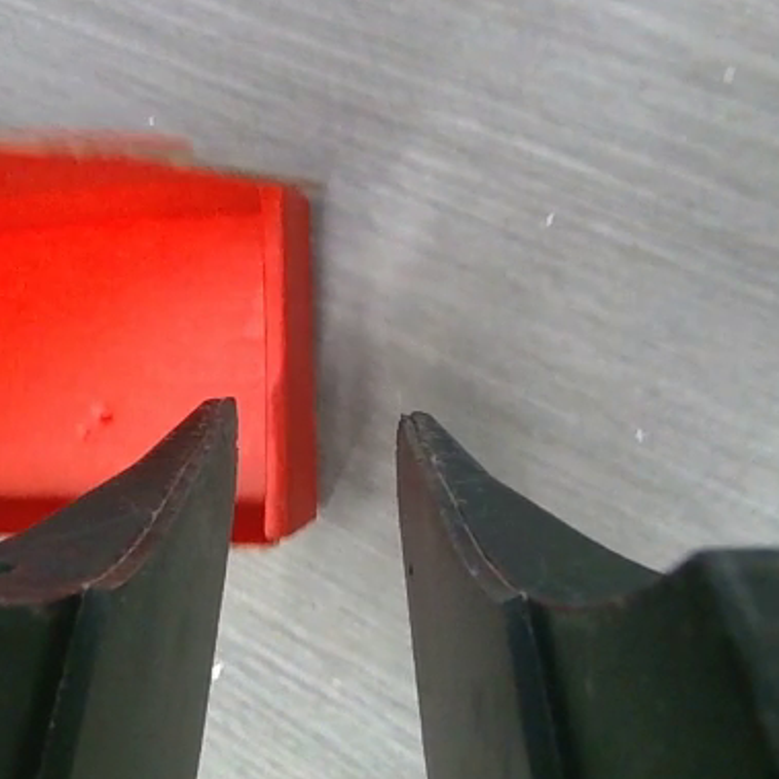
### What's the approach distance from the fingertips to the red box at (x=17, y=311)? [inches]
2.6 inches

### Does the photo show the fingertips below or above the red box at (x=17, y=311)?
below

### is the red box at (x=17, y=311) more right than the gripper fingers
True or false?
false

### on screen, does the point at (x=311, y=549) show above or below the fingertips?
below

